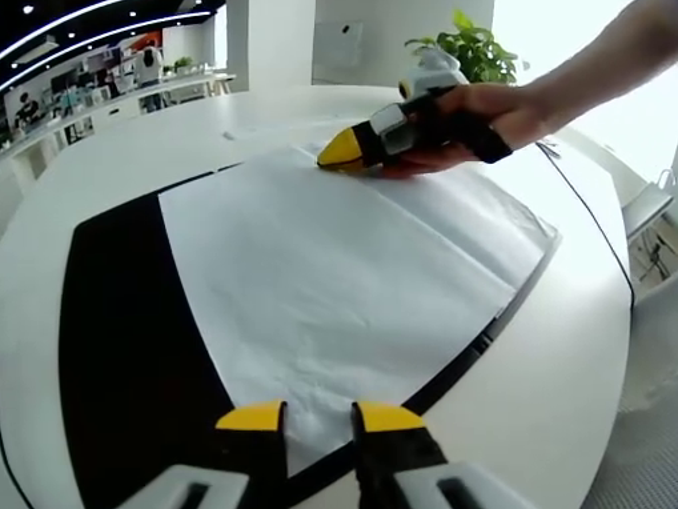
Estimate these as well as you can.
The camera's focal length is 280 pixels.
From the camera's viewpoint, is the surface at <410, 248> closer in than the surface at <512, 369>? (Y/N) N
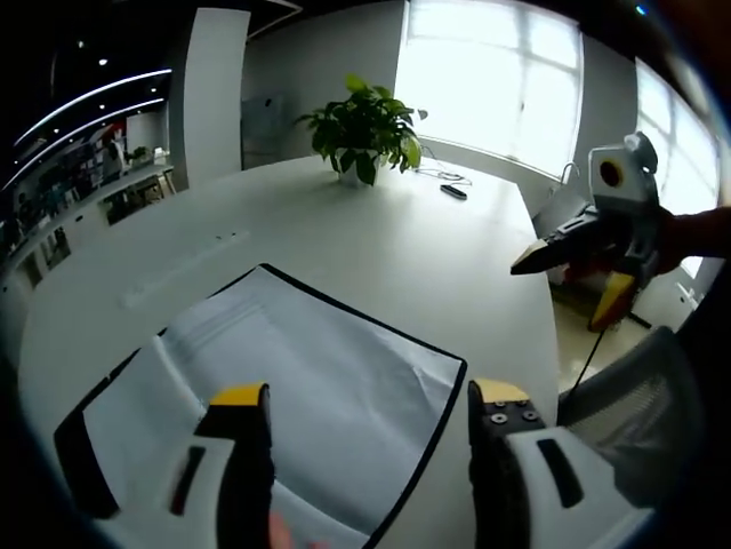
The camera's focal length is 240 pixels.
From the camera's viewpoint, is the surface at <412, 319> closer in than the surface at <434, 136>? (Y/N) Y
